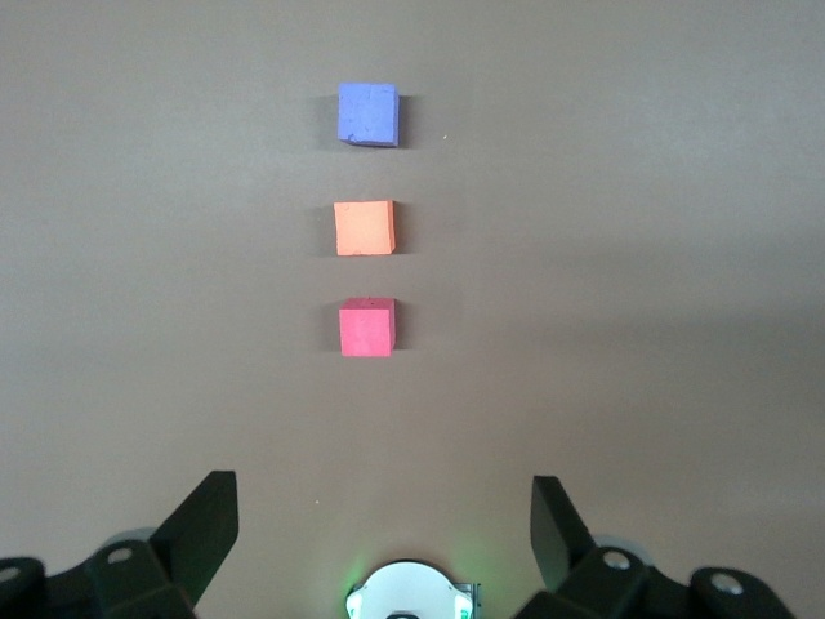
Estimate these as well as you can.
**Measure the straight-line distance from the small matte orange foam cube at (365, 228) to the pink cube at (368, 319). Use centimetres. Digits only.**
10.6

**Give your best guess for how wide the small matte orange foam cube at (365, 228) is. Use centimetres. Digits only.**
6.5

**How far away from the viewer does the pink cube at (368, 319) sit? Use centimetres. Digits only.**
59.5

